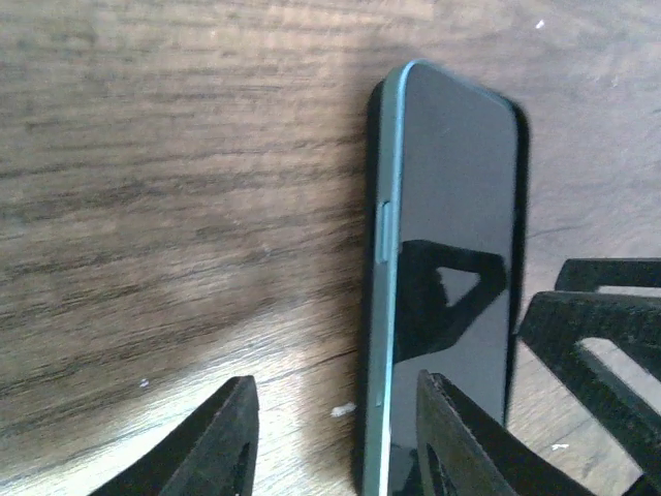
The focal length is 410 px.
the point at (296, 238) camera distance	12.3cm
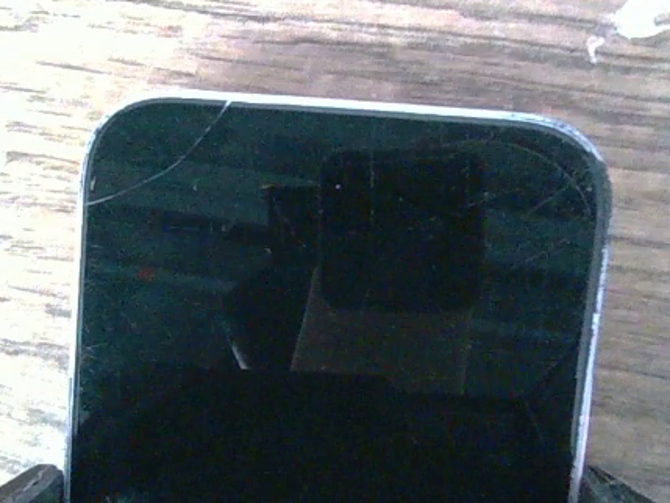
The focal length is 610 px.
the point at (452, 330) camera distance	8.5cm
